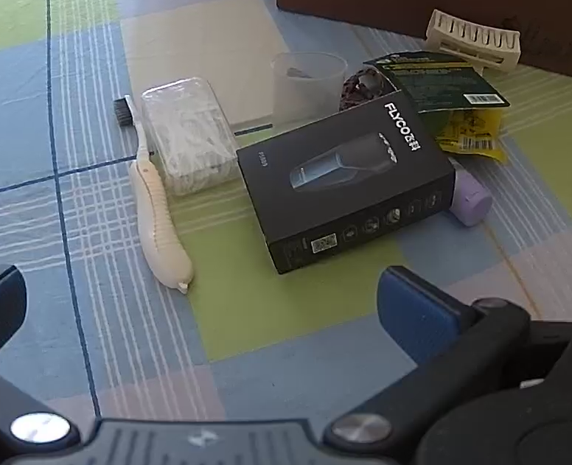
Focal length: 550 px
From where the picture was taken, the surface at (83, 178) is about 0.400 meters away.
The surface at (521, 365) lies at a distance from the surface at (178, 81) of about 0.419 meters.
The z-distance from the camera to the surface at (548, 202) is 0.409 meters.
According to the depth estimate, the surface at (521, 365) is 0.094 meters from the camera.
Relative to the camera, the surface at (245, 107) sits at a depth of 0.447 meters.
